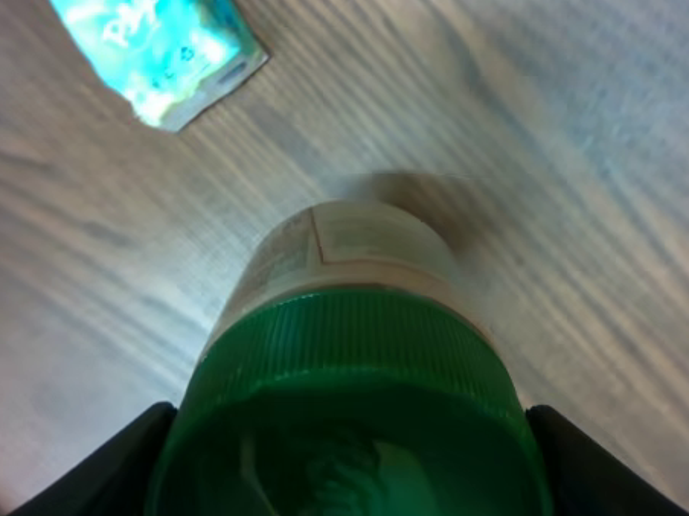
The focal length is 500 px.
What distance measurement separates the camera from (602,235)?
17.7 centimetres

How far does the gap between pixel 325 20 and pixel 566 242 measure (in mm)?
122

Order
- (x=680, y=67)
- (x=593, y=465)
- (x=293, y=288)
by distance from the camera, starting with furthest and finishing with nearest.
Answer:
(x=680, y=67) → (x=293, y=288) → (x=593, y=465)

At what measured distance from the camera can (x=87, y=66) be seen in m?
0.21

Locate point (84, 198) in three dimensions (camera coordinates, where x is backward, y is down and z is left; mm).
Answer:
(-230, -27, 118)

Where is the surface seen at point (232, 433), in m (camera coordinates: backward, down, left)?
(-0.072, 0.025, 0.016)

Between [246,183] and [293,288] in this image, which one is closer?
[293,288]

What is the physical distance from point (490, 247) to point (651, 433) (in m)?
0.10

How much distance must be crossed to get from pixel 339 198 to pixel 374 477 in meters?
0.14

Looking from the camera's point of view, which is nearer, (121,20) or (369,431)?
(369,431)

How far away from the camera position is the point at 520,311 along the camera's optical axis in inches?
7.58

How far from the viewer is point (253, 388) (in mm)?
71

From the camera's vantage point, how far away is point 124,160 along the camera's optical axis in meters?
0.22

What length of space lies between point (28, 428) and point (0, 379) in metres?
0.03

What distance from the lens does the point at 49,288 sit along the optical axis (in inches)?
9.86

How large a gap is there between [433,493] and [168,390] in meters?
0.20

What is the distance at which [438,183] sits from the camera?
0.19 meters

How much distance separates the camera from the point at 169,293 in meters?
0.23

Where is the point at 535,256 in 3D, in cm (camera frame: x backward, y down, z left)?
(-18.5, -0.1, -7.3)

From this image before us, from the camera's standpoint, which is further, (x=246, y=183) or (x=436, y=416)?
(x=246, y=183)

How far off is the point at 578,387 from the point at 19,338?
27.3 cm

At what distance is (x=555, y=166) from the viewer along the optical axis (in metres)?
0.17

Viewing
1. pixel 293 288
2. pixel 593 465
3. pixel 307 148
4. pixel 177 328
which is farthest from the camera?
pixel 177 328
